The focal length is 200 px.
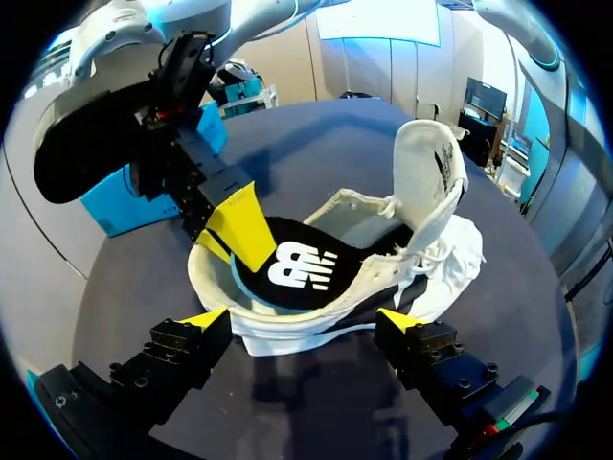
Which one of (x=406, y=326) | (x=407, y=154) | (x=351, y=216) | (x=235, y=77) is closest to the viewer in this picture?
(x=406, y=326)

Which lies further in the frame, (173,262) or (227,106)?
(227,106)

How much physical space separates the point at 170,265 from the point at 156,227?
129mm

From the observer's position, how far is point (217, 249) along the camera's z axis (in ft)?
0.344

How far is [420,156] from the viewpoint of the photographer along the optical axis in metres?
0.089

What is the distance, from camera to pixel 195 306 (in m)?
0.214

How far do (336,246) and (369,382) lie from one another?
0.439 feet

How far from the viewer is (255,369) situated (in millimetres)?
163

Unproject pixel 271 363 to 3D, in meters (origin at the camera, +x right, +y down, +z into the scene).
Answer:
(-0.032, 0.125, 0.166)

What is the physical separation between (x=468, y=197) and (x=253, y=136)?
56.8 cm

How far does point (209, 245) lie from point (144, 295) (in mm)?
244

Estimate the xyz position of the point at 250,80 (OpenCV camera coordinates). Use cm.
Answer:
(-46.6, -132.4, 131.5)

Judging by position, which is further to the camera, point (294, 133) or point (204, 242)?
point (294, 133)

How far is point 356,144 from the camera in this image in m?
0.424

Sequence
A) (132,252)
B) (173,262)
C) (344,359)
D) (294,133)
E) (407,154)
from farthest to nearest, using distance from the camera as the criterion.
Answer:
(294,133) → (132,252) → (173,262) → (344,359) → (407,154)

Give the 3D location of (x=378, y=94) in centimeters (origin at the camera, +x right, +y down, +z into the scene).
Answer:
(76.4, -145.3, 162.6)

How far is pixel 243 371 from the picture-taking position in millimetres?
162

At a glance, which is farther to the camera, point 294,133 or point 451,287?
point 294,133

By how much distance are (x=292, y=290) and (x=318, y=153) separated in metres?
0.364

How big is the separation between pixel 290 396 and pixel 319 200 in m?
0.262

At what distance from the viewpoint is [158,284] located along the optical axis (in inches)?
9.39

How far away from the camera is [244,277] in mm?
101

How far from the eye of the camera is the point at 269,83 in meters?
1.713
